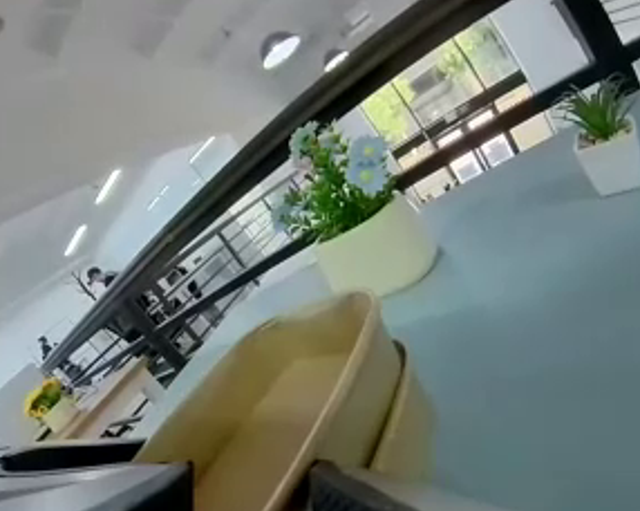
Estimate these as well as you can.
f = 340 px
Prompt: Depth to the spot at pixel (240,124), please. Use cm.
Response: 496.8 cm

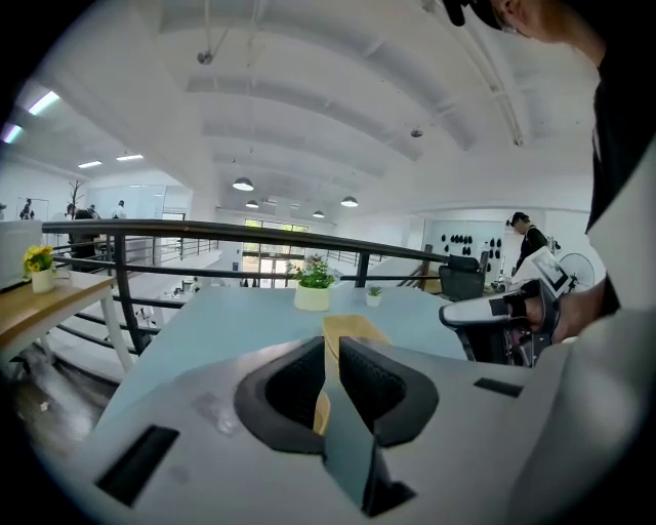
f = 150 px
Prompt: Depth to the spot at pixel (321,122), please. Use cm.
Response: 278.6 cm

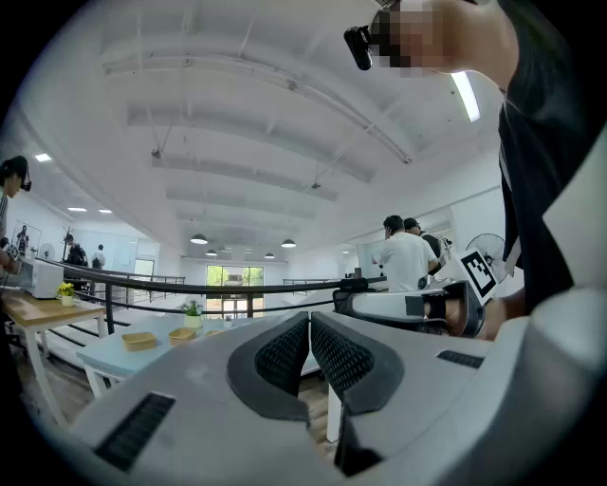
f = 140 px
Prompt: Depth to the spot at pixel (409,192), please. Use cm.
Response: 269.6 cm

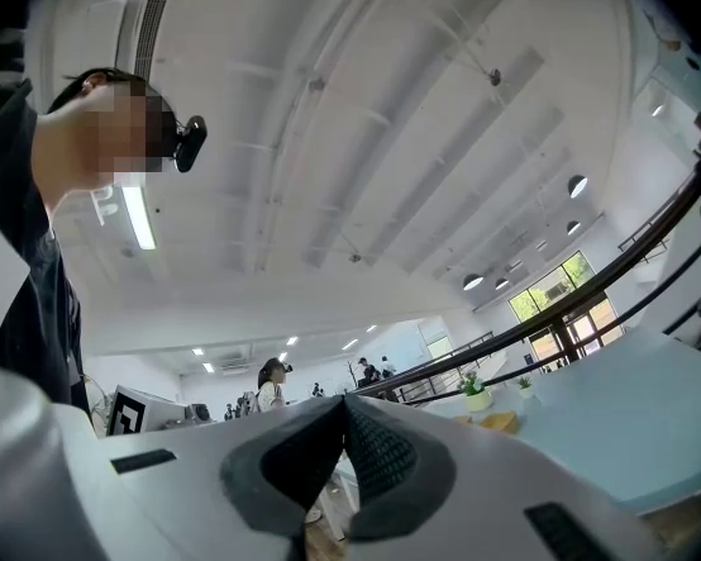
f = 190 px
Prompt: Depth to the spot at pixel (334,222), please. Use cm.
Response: 331.3 cm

